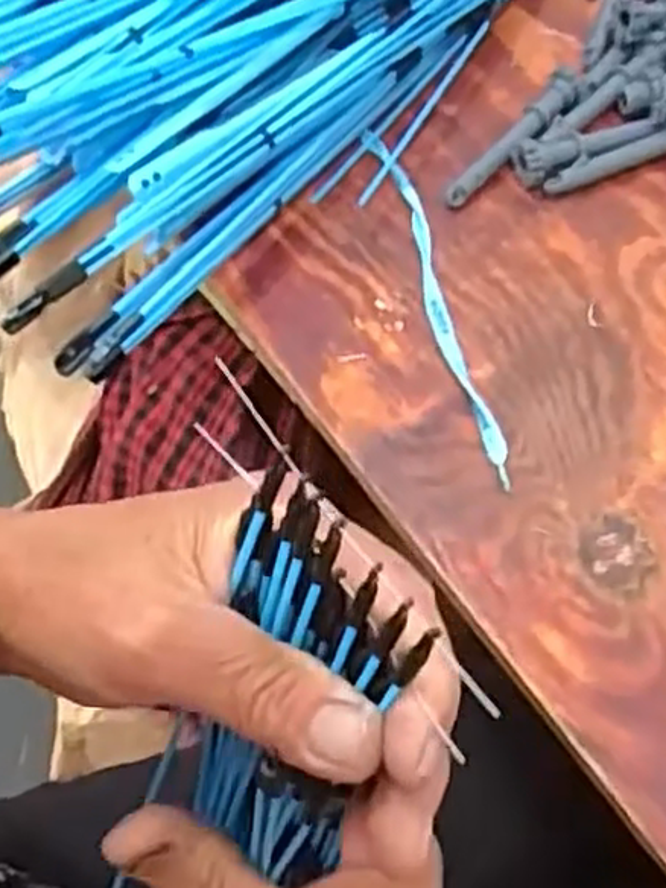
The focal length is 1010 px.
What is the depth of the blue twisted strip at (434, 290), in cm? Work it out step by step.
Endpoints: (378, 134), (506, 490)
Physical size: about 16.5 cm
Size in pixels = sqrt((506 - 378)^2 + (490 - 134)^2) = 378 px
Distance = focal length * physical size / size in pixels = 1010 * 16.5 / 378 = 44.1 cm
